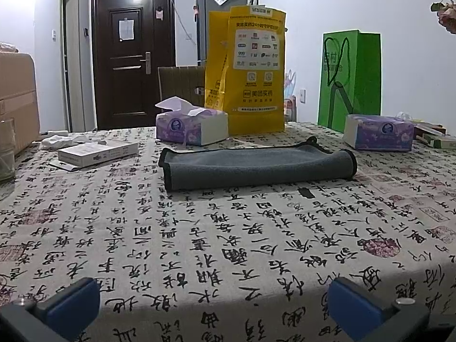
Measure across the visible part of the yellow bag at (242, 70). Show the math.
Actual size ≈ 19.7 cm
Endpoints: (205, 70), (284, 70)
Size in the image = 284 - 205 = 79 px
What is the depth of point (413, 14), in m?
1.042
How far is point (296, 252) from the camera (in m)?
0.328
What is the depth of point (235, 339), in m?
0.268
